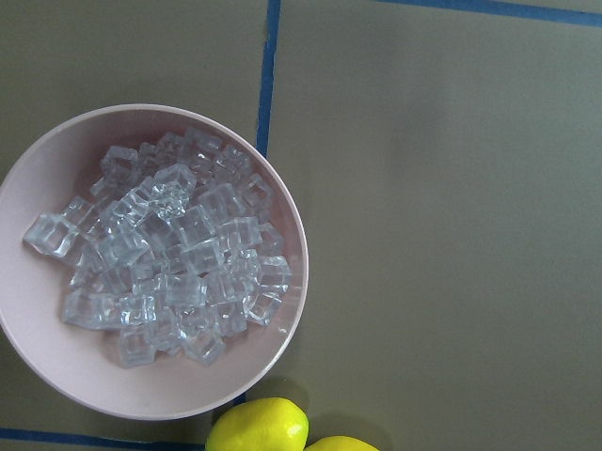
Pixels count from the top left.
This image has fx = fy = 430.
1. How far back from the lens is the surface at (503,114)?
359 mm
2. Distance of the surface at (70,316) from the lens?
316 mm
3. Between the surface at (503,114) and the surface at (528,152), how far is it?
39 mm
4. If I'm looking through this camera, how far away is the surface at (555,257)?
374 mm
